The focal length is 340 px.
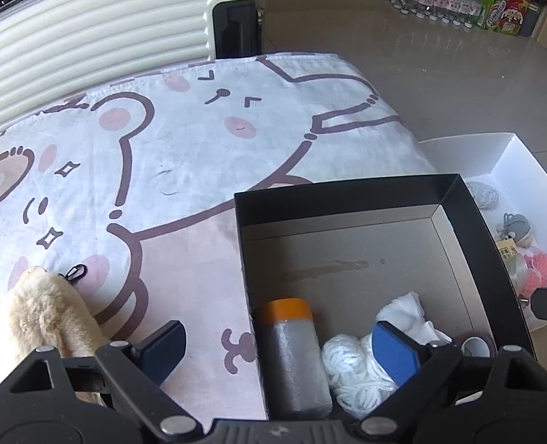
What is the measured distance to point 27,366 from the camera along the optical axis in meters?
0.07

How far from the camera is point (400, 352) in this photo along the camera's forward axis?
0.11 m

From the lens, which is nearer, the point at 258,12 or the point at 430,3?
the point at 258,12

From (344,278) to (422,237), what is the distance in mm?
96

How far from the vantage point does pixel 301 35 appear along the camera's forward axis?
2.997 ft

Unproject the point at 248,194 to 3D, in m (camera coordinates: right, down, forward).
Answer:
(-0.019, -0.020, 0.253)

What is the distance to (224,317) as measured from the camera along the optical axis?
271 millimetres

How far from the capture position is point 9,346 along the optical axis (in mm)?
178

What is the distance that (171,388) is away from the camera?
0.24m

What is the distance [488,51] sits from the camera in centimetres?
100.3

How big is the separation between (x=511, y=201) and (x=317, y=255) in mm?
500

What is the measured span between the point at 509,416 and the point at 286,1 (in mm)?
1355

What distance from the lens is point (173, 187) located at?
1.137 feet

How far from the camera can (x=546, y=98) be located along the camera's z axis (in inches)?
33.78

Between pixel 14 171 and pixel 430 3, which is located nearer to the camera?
pixel 14 171

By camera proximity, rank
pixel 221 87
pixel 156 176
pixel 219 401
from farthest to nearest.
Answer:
pixel 221 87 → pixel 156 176 → pixel 219 401

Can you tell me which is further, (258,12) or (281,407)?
(258,12)

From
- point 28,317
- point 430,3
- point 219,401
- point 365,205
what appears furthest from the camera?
point 430,3

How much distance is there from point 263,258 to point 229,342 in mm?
77

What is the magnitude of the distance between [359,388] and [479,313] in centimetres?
14.3

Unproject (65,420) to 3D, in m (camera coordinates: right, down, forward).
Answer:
(-0.044, 0.040, 0.053)

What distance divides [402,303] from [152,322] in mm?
205

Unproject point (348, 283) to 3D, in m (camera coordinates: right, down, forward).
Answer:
(0.065, 0.052, 0.286)
